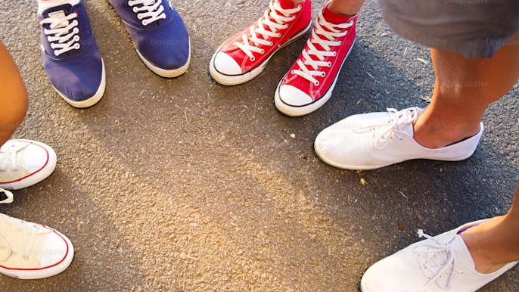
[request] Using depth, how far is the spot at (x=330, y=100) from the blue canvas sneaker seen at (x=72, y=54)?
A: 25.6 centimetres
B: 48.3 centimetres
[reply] B
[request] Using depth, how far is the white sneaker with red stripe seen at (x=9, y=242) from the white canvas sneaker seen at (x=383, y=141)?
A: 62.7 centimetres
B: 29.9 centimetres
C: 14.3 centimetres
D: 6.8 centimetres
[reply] A
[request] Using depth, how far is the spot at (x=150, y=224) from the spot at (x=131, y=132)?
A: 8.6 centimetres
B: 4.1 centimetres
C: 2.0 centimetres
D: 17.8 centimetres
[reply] D
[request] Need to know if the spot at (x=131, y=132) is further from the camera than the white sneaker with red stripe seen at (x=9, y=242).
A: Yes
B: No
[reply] A
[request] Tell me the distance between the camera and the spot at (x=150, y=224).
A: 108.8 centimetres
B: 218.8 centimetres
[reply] A
